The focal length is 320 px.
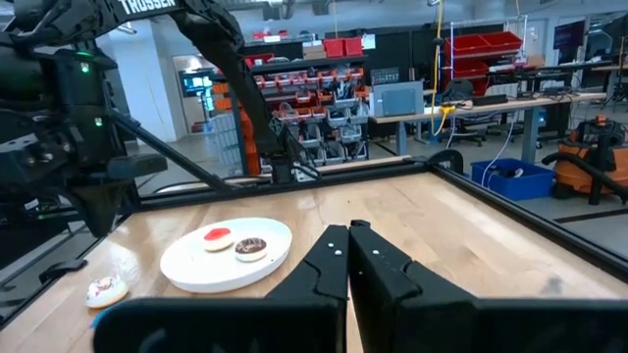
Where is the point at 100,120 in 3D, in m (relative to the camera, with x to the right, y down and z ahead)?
(-0.237, -0.063, 0.347)

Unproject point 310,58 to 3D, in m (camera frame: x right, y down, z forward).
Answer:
(-0.028, -0.768, 2.044)

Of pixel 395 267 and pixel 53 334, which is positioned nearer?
pixel 395 267

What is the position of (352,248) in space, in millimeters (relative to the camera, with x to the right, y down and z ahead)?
(10, 20, 87)

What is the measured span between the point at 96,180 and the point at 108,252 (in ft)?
0.870

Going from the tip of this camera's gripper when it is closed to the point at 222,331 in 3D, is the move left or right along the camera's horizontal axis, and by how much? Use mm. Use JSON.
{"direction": "left", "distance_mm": 21}

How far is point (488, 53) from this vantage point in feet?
11.241

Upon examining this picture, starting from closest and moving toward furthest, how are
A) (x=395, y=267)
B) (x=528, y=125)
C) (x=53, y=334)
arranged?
(x=395, y=267)
(x=53, y=334)
(x=528, y=125)

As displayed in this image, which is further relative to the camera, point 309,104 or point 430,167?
point 309,104

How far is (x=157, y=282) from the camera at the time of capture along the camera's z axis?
17.34 inches

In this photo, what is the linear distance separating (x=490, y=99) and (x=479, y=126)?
154.7cm

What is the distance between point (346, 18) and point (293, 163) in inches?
139.22

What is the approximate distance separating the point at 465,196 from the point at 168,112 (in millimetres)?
4544

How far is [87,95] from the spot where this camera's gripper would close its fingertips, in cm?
35.5

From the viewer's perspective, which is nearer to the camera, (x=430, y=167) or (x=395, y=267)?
(x=395, y=267)

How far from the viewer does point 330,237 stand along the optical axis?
3.56 inches

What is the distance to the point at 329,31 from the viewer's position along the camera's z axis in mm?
3811

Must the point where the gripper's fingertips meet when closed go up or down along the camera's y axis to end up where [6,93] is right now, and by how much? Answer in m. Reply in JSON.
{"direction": "up", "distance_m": 0.094}

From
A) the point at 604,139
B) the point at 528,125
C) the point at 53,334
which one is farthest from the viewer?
the point at 528,125

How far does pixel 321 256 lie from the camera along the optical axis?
0.077m

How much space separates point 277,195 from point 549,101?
2.257 meters

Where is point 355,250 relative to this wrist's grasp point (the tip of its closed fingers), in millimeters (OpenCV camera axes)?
(0, 1, -23)

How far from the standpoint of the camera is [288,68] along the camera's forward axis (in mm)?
2025

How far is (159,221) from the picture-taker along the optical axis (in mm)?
655

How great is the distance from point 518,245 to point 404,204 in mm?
208

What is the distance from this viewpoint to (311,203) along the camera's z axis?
2.168ft

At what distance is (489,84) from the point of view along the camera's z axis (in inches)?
131.45
